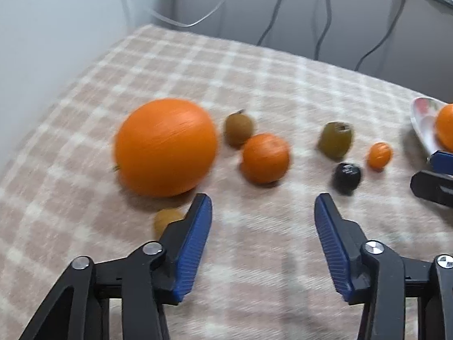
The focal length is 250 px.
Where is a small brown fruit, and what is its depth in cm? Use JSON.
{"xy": [239, 126], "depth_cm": 20.8}
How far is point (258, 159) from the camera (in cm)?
18.0
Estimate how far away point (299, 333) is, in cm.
11.5
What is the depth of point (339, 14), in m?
0.478
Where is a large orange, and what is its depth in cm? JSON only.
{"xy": [166, 145], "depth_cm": 14.0}
